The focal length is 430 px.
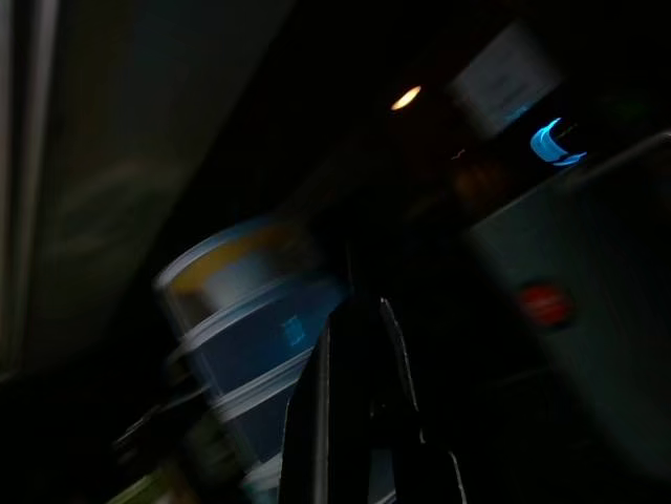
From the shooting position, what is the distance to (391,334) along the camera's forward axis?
82mm

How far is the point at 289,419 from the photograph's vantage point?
7.1 cm

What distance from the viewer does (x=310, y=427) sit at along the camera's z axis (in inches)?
2.69

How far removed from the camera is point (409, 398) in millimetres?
69

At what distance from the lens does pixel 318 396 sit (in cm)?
7.2

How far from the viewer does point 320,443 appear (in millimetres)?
66

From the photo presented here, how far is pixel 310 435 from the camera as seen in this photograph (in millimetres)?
68
